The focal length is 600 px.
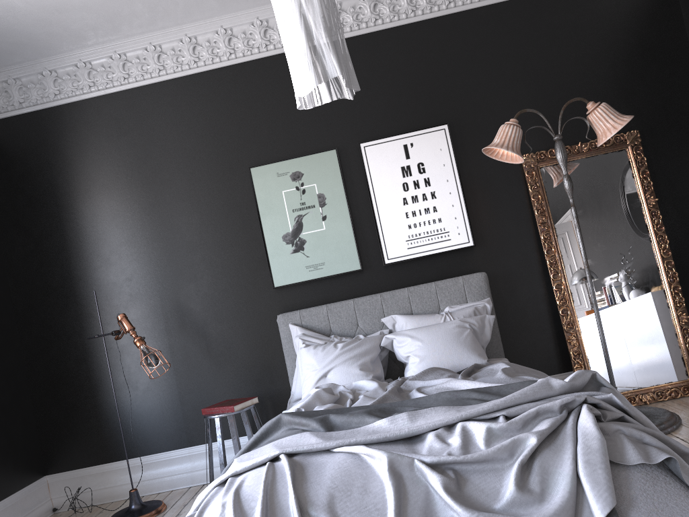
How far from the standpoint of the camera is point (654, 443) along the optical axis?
2393 mm

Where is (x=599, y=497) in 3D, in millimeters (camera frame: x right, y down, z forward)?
(930, 828, 2179)

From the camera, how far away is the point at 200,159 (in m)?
5.24

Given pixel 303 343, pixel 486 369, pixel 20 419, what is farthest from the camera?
pixel 20 419

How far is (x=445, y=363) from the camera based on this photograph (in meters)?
4.25

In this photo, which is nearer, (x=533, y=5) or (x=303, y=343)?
(x=303, y=343)

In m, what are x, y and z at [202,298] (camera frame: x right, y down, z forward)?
(-1.24, 0.25, 5.21)

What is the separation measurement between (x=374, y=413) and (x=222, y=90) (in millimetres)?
3453

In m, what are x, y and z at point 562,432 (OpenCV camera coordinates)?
(0.89, 0.66, 2.43)

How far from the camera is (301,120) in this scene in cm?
519

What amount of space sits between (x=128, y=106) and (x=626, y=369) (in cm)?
477

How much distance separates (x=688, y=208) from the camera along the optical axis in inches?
196

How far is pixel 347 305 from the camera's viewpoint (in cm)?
497

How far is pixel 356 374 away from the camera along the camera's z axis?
4325 millimetres

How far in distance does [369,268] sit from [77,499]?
307cm

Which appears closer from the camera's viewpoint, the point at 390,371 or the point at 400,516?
the point at 400,516

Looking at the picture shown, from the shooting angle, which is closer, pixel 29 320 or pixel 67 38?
pixel 67 38

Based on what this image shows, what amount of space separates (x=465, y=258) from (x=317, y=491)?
303cm

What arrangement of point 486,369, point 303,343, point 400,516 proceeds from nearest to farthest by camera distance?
point 400,516, point 486,369, point 303,343

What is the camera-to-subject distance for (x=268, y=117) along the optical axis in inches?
205

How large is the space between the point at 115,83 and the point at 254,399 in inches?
120

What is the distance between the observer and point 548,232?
4.94 m

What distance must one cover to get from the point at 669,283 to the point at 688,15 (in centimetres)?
223
